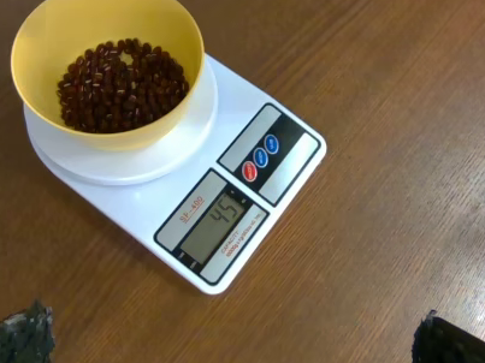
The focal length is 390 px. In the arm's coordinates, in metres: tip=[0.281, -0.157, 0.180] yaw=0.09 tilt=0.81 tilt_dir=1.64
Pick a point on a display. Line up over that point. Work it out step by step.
Display: at (207, 236)
Spot straight below the gripper: (229, 339)
Error right in the picture ≈ -0.016 m
Error up in the picture ≈ 0.070 m
Picture right, in the arm's axes = (cos(yaw), sin(yaw)) = (cos(0.09), sin(0.09)) = (0.996, 0.090)
Picture up, in the arm's axes = (-sin(yaw), cos(yaw)) = (-0.090, 0.996)
Move = error right · picture right + error up · picture up = -0.016 · (0.996, 0.090) + 0.070 · (-0.090, 0.996) = (-0.022, 0.068) m
New position = tip + move = (0.281, -0.157) + (-0.022, 0.068) = (0.259, -0.089) m
Length of the move = √((-0.022)² + 0.068²) = 0.071 m
Lined up already (within 0.02 m)? 0.071 ≥ 0.02, so no
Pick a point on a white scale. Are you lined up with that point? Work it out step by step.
White scale: at (196, 191)
Spot straight below the gripper: (229, 339)
Error right in the picture ≈ -0.025 m
Error up in the picture ≈ 0.102 m
Picture right, in the arm's axes = (cos(yaw), sin(yaw)) = (cos(0.09), sin(0.09)) = (0.996, 0.090)
Picture up, in the arm's axes = (-sin(yaw), cos(yaw)) = (-0.090, 0.996)
Move = error right · picture right + error up · picture up = -0.025 · (0.996, 0.090) + 0.102 · (-0.090, 0.996) = (-0.034, 0.099) m
New position = tip + move = (0.281, -0.157) + (-0.034, 0.099) = (0.247, -0.058) m
Length of the move = √((-0.034)² + 0.099²) = 0.105 m
Lined up (within 0.02 m)? 0.105 ≥ 0.02, so no
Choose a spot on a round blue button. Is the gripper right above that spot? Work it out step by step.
Round blue button: at (271, 142)
Spot straight below the gripper: (229, 339)
Error right in the picture ≈ 0.031 m
Error up in the picture ≈ 0.145 m
Picture right, in the arm's axes = (cos(yaw), sin(yaw)) = (cos(0.09), sin(0.09)) = (0.996, 0.090)
Picture up, in the arm's axes = (-sin(yaw), cos(yaw)) = (-0.090, 0.996)
Move = error right · picture right + error up · picture up = 0.031 · (0.996, 0.090) + 0.145 · (-0.090, 0.996) = (0.018, 0.147) m
New position = tip + move = (0.281, -0.157) + (0.018, 0.147) = (0.299, -0.010) m
Length of the move = √(0.018² + 0.147²) = 0.148 m
Lined up (within 0.02 m)? 0.148 ≥ 0.02, so no
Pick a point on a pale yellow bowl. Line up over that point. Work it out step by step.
Pale yellow bowl: at (100, 11)
Spot straight below the gripper: (229, 339)
Error right in the picture ≈ -0.096 m
Error up in the picture ≈ 0.219 m
Picture right, in the arm's axes = (cos(yaw), sin(yaw)) = (cos(0.09), sin(0.09)) = (0.996, 0.090)
Picture up, in the arm's axes = (-sin(yaw), cos(yaw)) = (-0.090, 0.996)
Move = error right · picture right + error up · picture up = -0.096 · (0.996, 0.090) + 0.219 · (-0.090, 0.996) = (-0.115, 0.209) m
New position = tip + move = (0.281, -0.157) + (-0.115, 0.209) = (0.166, 0.052) m
Length of the move = √((-0.115)² + 0.209²) = 0.239 m
Lined up already (within 0.02 m)? 0.239 ≥ 0.02, so no
